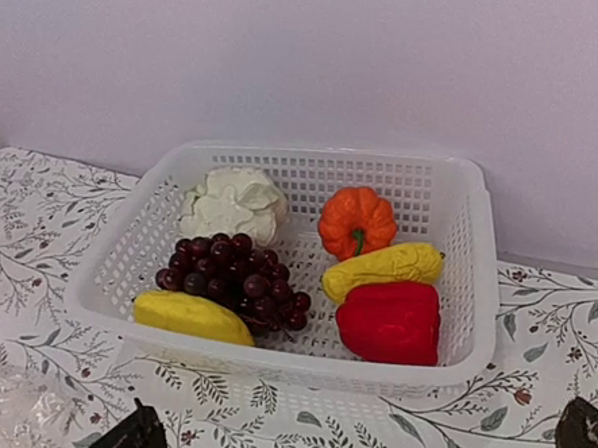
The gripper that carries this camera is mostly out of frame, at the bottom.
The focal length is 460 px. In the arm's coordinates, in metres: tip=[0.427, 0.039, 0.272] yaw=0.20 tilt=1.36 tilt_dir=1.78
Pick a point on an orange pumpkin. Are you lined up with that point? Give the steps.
Orange pumpkin: pixel (357, 221)
Spot straight below the gripper: below the picture
Offset right in the picture: about -0.003 m
Offset up in the picture: about 0.302 m
Picture right, in the arm's axes = (cos(yaw), sin(yaw)) = (cos(0.20), sin(0.20)) = (0.980, 0.199)
Picture up, in the arm's axes = (-sin(yaw), cos(yaw)) = (-0.199, 0.980)
Move = offset right * picture right + offset up * picture up = -0.003 * (0.980, 0.199) + 0.302 * (-0.199, 0.980) = (-0.063, 0.295) m
Target = tip + move = (0.427, 0.039) + (-0.063, 0.295) = (0.364, 0.334) m
Distance to move = sqrt((-0.063)^2 + 0.295^2) = 0.302 m
Lined up (within 0.02 m)? 0.302 >= 0.02, so no
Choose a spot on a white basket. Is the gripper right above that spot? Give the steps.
White basket: pixel (438, 194)
Spot straight below the gripper: below the picture
Offset right in the picture: about 0.083 m
Offset up in the picture: about 0.344 m
Picture right, in the arm's axes = (cos(yaw), sin(yaw)) = (cos(0.20), sin(0.20)) = (0.980, 0.199)
Picture up, in the arm's axes = (-sin(yaw), cos(yaw)) = (-0.199, 0.980)
Move = offset right * picture right + offset up * picture up = 0.083 * (0.980, 0.199) + 0.344 * (-0.199, 0.980) = (0.013, 0.354) m
Target = tip + move = (0.427, 0.039) + (0.013, 0.354) = (0.440, 0.393) m
Distance to move = sqrt(0.013^2 + 0.354^2) = 0.354 m
Lined up (within 0.02 m)? 0.354 >= 0.02, so no
